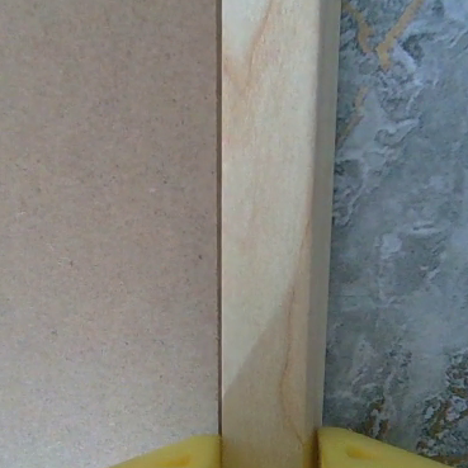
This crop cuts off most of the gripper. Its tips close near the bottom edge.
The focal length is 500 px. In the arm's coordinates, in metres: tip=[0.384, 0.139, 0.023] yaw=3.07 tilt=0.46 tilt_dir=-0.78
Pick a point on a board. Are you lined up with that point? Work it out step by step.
Board: at (279, 6)
Where the gripper would land: (268, 454)
Gap right in the picture ~ 0.006 m
Gap up in the picture ~ 0.077 m
Picture right, in the arm's axes = (cos(yaw), sin(yaw)) = (cos(3.07), sin(3.07)) = (-0.997, 0.072)
Picture up, in the arm's axes = (-sin(yaw), cos(yaw)) = (-0.072, -0.997)
Move = gap right * picture right + gap up * picture up = 0.006 * (-0.997, 0.072) + 0.077 * (-0.072, -0.997) = (-0.012, -0.076) m
Goal = tip + move = (0.384, 0.139) + (-0.012, -0.076) = (0.372, 0.063) m
Distance to move = sqrt((-0.012)**2 + (-0.076)**2) = 0.077 m
Lined up (within 0.02 m)? 0.077 >= 0.02, so no
